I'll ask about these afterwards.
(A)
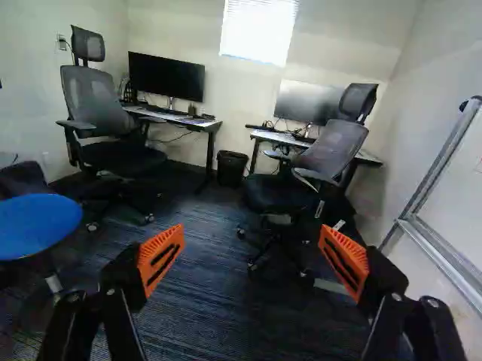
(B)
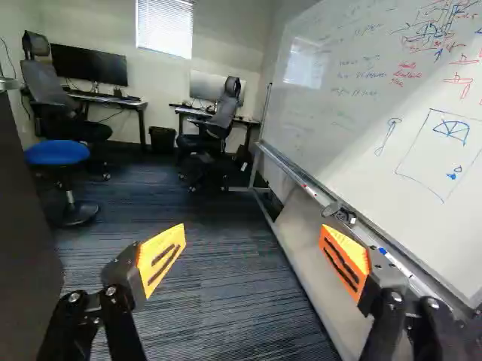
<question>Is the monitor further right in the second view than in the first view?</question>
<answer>no</answer>
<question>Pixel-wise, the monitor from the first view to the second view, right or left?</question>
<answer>left</answer>
